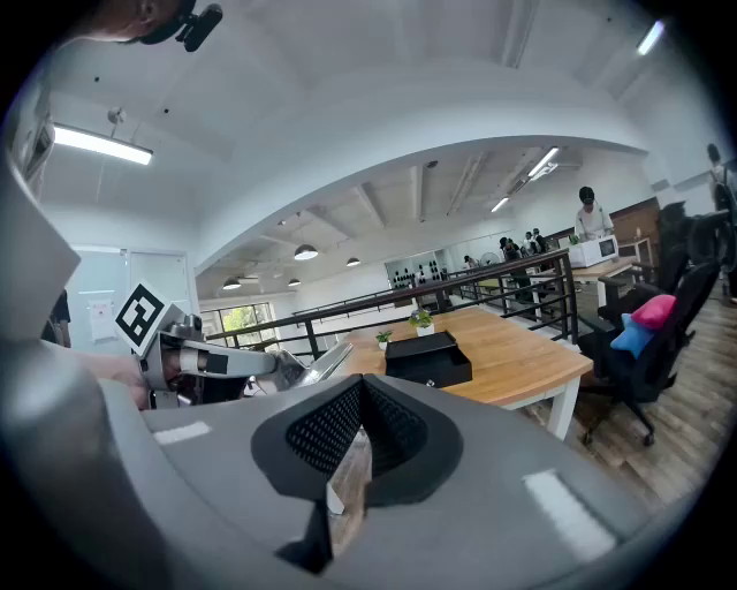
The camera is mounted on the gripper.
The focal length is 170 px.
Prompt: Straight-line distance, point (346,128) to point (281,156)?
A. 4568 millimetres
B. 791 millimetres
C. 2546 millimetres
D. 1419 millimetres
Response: B.

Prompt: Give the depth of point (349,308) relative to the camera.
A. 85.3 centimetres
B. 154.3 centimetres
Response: B.

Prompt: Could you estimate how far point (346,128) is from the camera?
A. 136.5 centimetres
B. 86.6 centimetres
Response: A.

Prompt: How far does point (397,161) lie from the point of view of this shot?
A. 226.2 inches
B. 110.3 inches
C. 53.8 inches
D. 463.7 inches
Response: C.

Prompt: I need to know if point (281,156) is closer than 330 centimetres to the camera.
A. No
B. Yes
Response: B.

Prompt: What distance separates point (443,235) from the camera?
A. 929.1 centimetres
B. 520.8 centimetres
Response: B.

